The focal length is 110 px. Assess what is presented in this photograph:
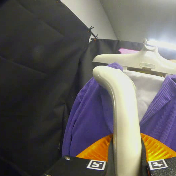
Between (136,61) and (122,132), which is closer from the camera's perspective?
(122,132)

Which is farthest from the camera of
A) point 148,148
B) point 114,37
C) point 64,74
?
point 114,37

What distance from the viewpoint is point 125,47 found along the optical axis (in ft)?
3.159

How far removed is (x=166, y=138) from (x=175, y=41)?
332.0 cm

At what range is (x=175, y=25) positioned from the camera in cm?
152.4

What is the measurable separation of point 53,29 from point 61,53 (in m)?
0.279

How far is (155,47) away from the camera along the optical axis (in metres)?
0.316

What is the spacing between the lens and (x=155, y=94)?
0.256 m

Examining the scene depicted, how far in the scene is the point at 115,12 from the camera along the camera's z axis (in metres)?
2.114

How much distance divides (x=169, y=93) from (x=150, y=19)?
9.124 feet

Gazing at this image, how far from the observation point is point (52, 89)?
35.33 inches

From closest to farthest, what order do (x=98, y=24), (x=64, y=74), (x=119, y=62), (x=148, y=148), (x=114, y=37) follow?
(x=148, y=148)
(x=119, y=62)
(x=64, y=74)
(x=98, y=24)
(x=114, y=37)

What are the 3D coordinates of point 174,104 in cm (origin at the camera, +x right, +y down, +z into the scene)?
(21.4, 5.1, 21.0)

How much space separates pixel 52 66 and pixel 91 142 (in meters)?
0.797

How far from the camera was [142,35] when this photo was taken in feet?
8.493

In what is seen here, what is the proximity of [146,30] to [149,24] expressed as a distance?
1.015ft

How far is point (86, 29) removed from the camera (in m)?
1.262

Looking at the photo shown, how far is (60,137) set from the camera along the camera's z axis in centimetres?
85.9

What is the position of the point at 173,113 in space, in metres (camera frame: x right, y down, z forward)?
(0.204, 0.076, 0.202)

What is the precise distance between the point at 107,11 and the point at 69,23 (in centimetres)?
200.8

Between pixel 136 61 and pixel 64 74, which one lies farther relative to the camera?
pixel 64 74

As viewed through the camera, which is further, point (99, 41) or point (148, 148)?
point (99, 41)

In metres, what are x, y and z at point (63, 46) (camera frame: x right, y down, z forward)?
(-0.270, -0.450, 0.986)
